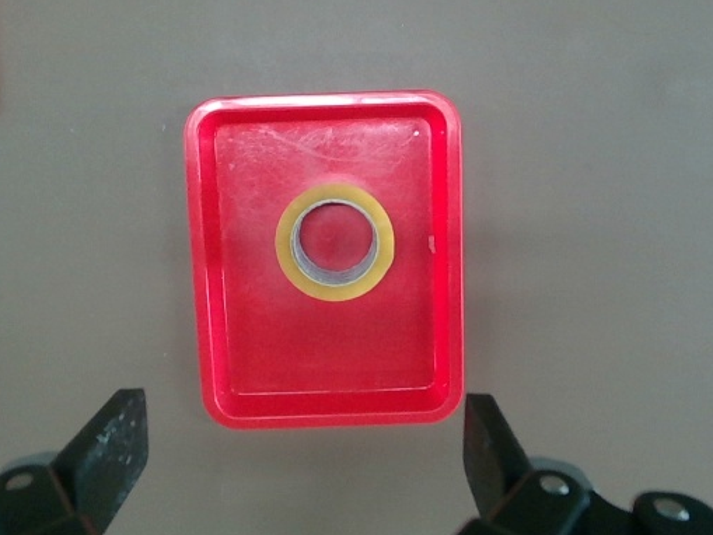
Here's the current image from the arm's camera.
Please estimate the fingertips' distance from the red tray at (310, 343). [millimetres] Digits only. 418
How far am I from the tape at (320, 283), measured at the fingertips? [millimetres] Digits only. 351
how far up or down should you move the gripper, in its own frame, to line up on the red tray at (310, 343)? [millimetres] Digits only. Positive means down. 129
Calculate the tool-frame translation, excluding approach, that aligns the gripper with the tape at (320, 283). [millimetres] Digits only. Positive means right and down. [-11, 51]
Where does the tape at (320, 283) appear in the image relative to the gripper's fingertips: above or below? above
